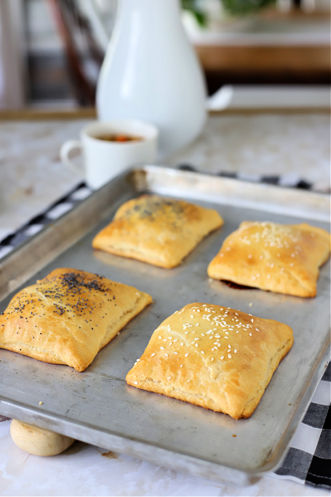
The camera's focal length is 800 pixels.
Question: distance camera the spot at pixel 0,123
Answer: Maybe 111.6 centimeters.

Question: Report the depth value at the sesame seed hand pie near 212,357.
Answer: 63.6 centimeters.

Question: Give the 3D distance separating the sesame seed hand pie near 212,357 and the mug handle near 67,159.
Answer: I get 37.4 centimeters.

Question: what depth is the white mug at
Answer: Depth: 88.3 centimeters.

